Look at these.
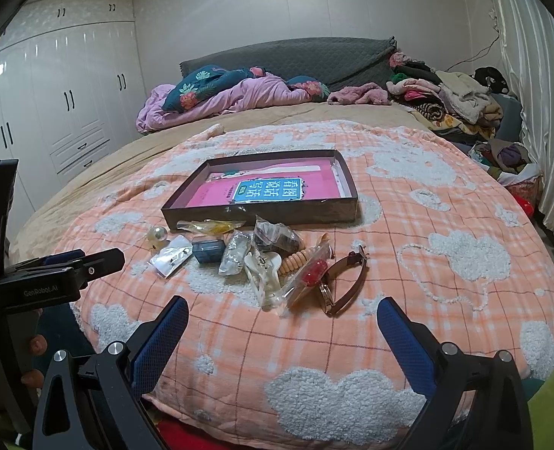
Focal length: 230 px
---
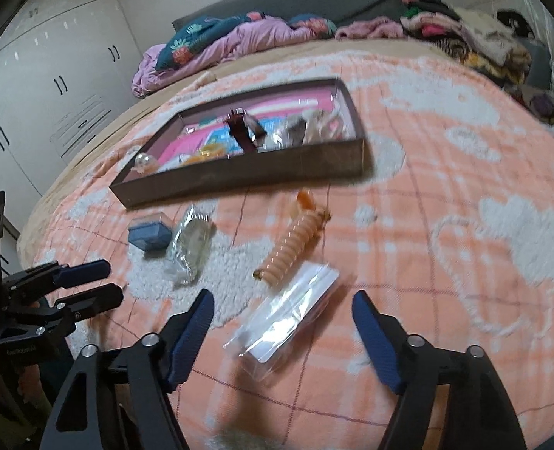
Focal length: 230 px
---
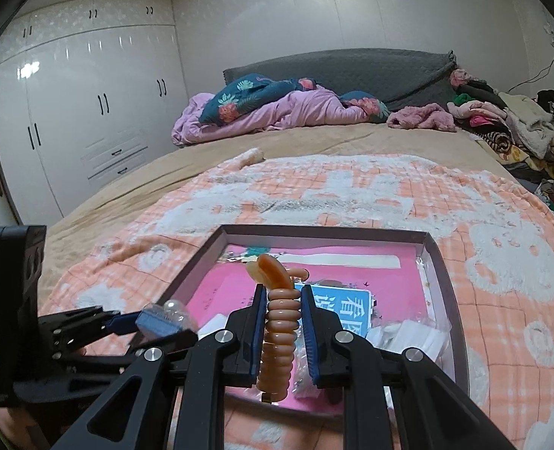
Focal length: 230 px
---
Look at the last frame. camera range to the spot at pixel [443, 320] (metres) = 0.172
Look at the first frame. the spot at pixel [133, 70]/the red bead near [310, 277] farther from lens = spot at pixel [133, 70]
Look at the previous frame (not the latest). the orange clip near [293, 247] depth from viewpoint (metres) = 0.152
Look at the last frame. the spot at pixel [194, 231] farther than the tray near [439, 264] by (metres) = 0.208
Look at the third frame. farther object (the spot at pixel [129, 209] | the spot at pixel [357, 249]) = spot at pixel [129, 209]
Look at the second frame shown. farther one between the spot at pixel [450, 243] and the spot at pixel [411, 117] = spot at pixel [411, 117]
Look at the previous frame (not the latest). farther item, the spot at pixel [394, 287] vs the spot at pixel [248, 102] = spot at pixel [248, 102]
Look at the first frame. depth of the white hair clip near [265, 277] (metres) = 0.235
